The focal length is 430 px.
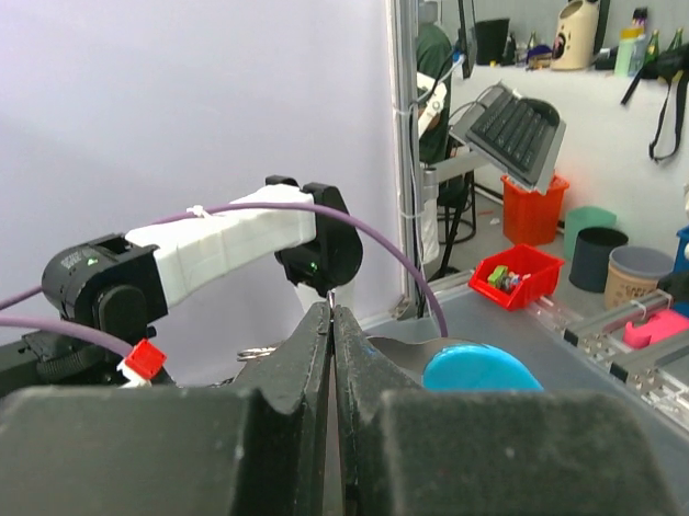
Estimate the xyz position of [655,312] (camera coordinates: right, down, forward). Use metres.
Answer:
(0.647, 0.114, 0.895)

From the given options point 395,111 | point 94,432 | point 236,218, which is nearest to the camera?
point 94,432

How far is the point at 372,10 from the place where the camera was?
71.5 cm

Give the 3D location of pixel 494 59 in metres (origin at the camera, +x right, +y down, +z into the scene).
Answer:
(1.075, -1.424, 3.086)

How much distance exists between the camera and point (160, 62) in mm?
632

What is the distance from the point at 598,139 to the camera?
2328 mm

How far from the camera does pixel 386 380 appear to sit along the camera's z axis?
0.081 meters

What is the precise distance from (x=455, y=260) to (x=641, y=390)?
1.847 metres

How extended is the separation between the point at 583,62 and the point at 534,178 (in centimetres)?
224.1

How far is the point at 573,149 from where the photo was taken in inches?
97.92

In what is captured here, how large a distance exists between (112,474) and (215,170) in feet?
2.447

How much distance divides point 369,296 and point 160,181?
504mm

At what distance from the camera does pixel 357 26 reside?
0.717 metres

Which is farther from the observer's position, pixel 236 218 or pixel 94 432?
pixel 236 218

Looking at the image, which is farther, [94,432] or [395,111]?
[395,111]

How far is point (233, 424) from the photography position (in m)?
0.032

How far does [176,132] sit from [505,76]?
108.83 inches

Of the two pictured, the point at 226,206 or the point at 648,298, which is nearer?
the point at 226,206

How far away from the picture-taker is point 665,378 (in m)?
0.759

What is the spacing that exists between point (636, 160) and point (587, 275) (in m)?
0.637

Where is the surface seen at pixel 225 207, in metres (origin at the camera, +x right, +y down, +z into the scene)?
(-0.112, -0.047, 0.403)

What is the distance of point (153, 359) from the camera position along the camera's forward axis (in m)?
0.243

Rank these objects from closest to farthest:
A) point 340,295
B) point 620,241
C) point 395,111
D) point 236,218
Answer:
1. point 236,218
2. point 340,295
3. point 395,111
4. point 620,241
